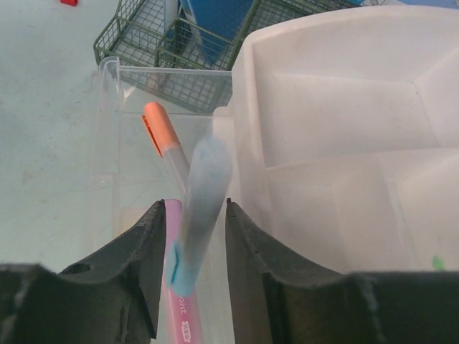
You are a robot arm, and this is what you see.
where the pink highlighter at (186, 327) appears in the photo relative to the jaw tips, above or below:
below
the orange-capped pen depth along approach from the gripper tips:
10.1 centimetres
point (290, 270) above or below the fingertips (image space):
below
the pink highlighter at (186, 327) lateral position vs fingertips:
left 0.6 centimetres
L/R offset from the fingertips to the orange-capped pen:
left 2.9 centimetres
